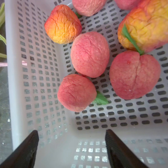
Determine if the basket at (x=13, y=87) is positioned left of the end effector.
yes

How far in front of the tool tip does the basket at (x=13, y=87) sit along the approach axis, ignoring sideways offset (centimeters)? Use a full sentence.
Only counting the approach direction, the basket at (x=13, y=87) is forward of the fingertip plane by 4.8 cm.

